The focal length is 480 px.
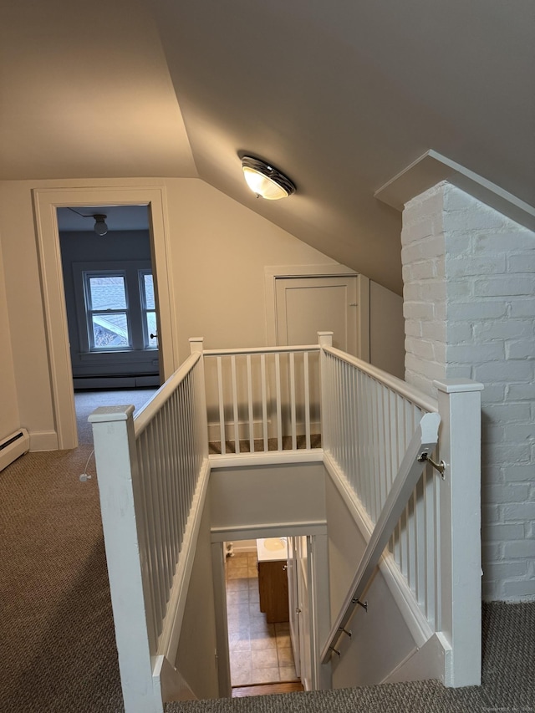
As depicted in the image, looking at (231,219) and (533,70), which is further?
(231,219)

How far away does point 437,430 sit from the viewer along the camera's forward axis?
1.37 m

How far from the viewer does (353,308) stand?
432 centimetres

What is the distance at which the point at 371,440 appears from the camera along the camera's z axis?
2342 mm

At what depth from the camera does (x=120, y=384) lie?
7.84 metres

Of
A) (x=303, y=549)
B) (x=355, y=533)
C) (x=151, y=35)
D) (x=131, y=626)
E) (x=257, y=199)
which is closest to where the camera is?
(x=131, y=626)

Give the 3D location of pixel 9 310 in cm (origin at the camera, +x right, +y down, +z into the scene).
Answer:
(-214, -38, 396)

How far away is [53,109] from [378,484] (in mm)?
2557

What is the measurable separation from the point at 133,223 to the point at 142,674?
21.8ft

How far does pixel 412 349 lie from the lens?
6.90ft

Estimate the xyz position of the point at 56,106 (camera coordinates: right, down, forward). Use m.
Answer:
(-1.11, -1.32, 2.52)

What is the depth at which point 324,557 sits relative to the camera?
12.3 ft

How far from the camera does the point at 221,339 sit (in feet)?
13.7

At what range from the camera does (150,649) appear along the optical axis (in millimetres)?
1343

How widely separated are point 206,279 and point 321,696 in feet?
10.6

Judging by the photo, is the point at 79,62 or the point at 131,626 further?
the point at 79,62

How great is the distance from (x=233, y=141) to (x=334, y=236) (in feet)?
3.53

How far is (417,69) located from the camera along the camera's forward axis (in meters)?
1.23

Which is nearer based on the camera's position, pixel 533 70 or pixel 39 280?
pixel 533 70

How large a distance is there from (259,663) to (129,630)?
5.55m

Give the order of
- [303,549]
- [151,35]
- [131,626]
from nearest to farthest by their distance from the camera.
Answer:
[131,626] → [151,35] → [303,549]

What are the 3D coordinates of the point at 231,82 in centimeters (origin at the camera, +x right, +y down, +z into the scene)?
(-15, -110, 192)

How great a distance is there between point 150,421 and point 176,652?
0.88 m
